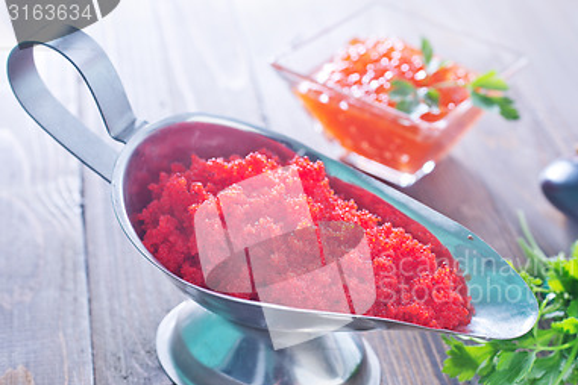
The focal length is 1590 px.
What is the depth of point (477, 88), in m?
0.616
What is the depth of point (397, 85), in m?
0.640
